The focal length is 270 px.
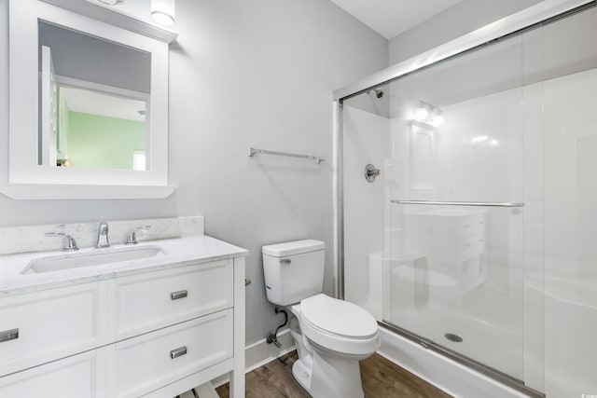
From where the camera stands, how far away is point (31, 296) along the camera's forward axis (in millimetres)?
726

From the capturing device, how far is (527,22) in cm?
121

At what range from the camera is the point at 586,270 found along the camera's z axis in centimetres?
156

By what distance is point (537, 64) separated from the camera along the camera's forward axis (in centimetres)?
165

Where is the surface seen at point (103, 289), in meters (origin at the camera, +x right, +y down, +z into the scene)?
(-0.59, 0.27, 0.83)

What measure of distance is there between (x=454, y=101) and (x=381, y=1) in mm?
971

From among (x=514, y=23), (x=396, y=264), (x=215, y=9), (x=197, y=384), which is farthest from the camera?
(x=396, y=264)

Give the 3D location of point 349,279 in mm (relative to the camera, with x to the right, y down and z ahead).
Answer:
(412, 650, 2215)

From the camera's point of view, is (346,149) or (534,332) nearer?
(534,332)

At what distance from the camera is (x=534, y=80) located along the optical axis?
1.69 meters

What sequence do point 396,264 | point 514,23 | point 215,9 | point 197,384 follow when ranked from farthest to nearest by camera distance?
point 396,264, point 215,9, point 514,23, point 197,384

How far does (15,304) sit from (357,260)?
1.99 meters

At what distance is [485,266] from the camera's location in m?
1.84

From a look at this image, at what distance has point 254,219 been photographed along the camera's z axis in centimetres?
171

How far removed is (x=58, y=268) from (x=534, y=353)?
94.9 inches

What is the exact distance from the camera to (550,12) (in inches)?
45.3

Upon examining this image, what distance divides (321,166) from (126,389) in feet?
5.41

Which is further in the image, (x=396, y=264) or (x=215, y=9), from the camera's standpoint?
(x=396, y=264)

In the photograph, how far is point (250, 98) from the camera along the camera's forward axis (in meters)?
1.69

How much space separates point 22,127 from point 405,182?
2190mm

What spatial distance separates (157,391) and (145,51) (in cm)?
145

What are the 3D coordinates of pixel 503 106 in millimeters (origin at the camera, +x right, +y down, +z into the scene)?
(1340, -604, 1790)

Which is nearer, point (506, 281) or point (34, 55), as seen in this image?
point (34, 55)
